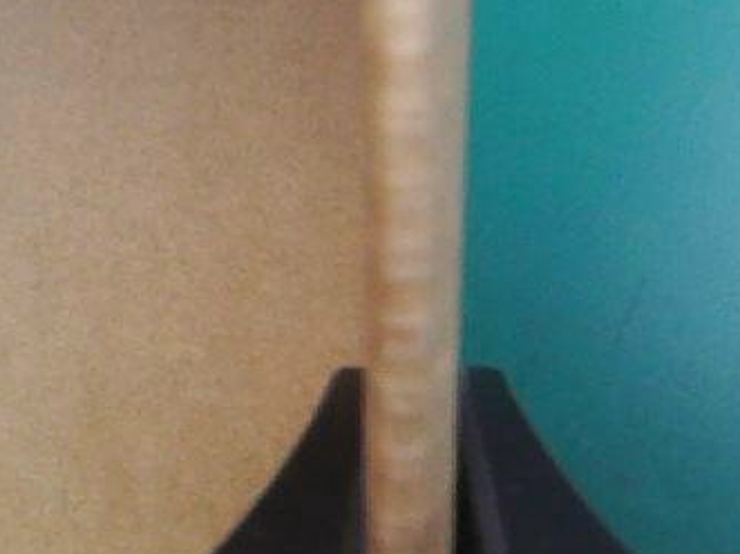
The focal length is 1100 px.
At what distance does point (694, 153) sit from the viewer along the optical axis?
394 millimetres

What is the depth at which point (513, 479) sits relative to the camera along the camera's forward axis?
0.314 feet

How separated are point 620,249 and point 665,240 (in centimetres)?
1.6

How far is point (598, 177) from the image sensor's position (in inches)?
16.09

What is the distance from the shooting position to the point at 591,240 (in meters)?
0.404

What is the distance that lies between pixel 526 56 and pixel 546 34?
0.012 m

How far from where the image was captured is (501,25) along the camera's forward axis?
0.447 meters

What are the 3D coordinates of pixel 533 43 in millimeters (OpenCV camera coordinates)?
(66, -94, 438)

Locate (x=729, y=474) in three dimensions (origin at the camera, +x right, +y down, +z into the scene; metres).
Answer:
(0.115, 0.063, 0.360)

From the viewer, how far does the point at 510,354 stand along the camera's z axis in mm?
406

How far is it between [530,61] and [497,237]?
0.075 m

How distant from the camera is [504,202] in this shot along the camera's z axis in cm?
42.4

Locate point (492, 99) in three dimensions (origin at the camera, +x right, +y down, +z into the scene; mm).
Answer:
(50, -72, 439)

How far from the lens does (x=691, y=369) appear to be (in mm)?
374

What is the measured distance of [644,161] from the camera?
40.2 centimetres
